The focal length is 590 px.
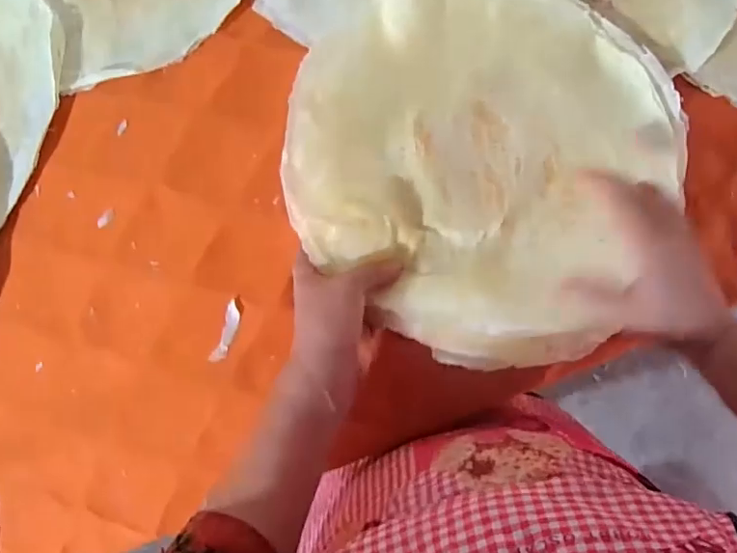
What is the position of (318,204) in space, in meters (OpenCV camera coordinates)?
(-0.042, -0.060, 0.487)

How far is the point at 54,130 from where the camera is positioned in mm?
551

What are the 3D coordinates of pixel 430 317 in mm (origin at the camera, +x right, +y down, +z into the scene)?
(49, 33, 475)

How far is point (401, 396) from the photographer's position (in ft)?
1.67

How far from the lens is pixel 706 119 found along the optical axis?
1.949ft

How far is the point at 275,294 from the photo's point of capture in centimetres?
54.1

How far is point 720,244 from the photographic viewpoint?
1.901ft

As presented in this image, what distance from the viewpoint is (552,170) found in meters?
0.54

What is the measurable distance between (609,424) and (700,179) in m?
0.89

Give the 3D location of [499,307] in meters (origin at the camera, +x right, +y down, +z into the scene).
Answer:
(0.102, 0.024, 0.459)

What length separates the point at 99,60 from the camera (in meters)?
0.56

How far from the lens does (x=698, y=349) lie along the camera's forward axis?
37.1 centimetres

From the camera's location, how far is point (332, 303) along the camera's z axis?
438 millimetres
